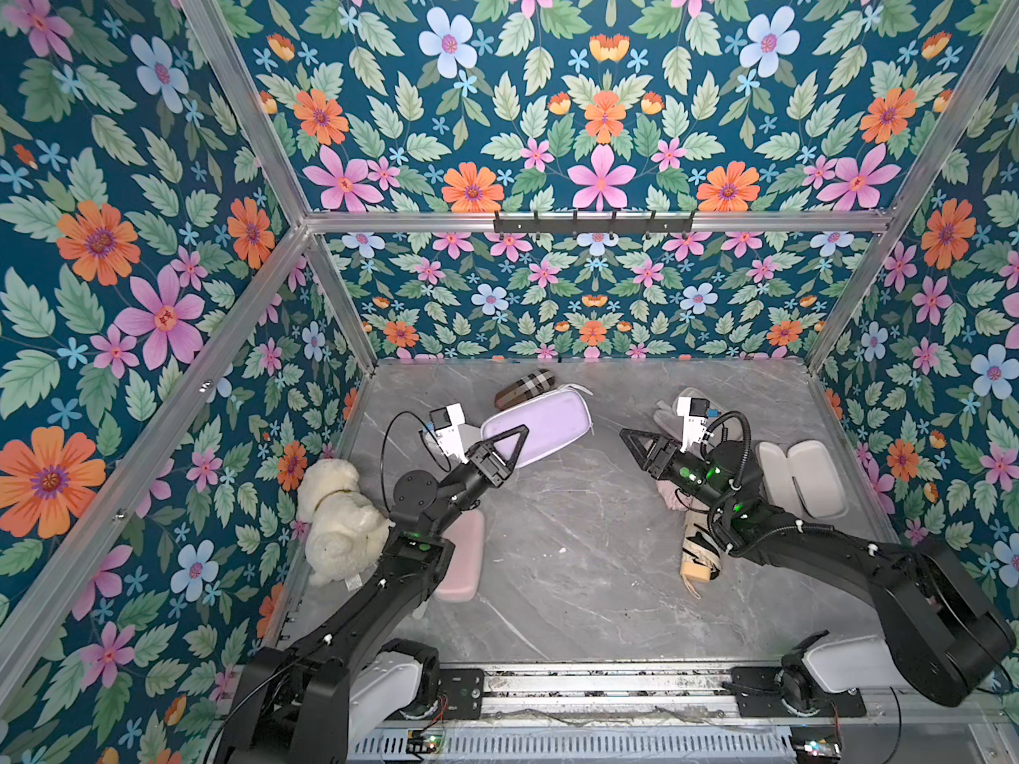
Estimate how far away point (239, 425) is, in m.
0.801
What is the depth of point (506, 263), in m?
1.050
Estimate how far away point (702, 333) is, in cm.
120.1
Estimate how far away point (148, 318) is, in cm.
63.6
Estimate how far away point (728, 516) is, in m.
0.669
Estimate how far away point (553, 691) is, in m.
0.766
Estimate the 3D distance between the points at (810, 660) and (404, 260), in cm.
104.1
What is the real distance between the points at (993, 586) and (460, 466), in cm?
88.0
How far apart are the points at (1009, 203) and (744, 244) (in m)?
0.419
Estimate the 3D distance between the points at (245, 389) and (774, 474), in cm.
104.4
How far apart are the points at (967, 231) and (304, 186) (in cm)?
120.9
